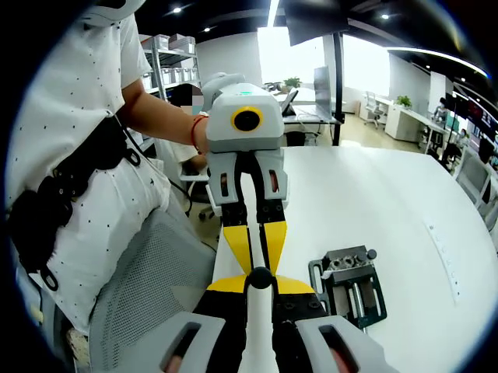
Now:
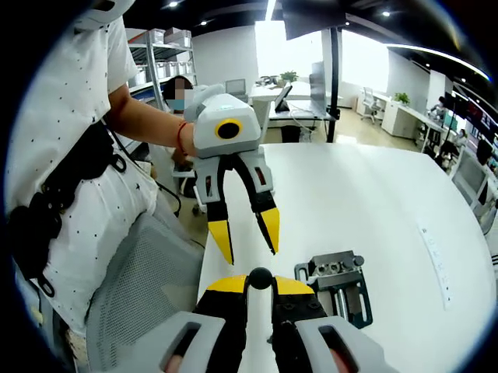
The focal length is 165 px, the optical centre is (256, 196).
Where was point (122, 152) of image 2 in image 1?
[135, 148]
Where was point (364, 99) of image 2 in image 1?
[367, 103]
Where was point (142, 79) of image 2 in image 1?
[147, 85]
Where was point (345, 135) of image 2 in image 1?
[349, 140]
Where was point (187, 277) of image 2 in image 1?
[198, 276]
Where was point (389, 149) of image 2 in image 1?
[394, 151]
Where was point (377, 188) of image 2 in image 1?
[383, 188]
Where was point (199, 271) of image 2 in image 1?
[211, 271]
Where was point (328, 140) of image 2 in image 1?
[334, 144]
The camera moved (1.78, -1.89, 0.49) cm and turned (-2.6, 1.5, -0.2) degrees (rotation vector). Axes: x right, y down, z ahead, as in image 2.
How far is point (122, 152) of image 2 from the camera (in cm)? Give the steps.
Match in image 1: (135, 148)
Lens distortion: too large to triangulate
Depth ≈ 21.8 cm
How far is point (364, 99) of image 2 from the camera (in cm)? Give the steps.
Match in image 1: (367, 103)
Lens distortion: too large to triangulate
Depth ≈ 284.8 cm
